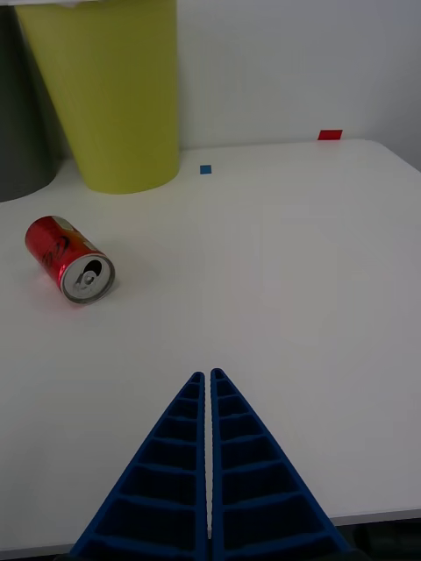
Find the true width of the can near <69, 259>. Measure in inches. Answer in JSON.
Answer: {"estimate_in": 1.9}
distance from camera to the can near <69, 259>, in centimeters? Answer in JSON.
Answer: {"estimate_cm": 30.4}
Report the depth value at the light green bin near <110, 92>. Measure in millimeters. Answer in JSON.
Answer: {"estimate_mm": 420}
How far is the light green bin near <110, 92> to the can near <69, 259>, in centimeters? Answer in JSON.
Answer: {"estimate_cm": 24.3}
